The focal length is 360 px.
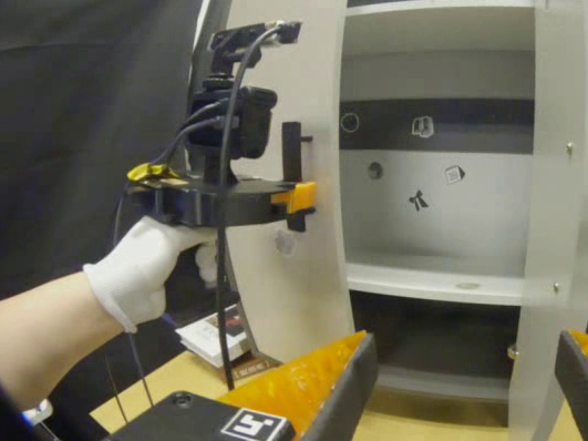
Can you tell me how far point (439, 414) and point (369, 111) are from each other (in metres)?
0.646

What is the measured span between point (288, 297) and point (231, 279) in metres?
0.136

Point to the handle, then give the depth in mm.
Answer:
(291, 144), 405 mm

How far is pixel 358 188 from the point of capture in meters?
0.674

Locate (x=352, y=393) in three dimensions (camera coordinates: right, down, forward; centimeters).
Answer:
(1.4, 7.1, 11.5)

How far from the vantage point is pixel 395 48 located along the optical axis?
498 mm

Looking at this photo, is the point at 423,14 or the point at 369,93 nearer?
the point at 423,14

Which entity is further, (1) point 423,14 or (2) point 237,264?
(2) point 237,264

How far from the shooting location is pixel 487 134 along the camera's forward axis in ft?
1.641

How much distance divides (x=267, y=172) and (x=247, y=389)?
15.17 inches

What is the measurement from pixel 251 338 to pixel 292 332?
136mm

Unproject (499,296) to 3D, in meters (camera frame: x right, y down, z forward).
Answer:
(0.263, 0.121, 0.401)

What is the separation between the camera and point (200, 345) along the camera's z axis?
743 mm

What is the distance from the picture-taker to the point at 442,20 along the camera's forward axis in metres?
0.342

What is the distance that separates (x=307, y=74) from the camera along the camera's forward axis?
39.0cm

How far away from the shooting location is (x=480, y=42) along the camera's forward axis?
0.404m

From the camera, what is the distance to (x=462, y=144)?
532 mm

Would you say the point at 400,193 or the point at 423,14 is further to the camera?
the point at 400,193
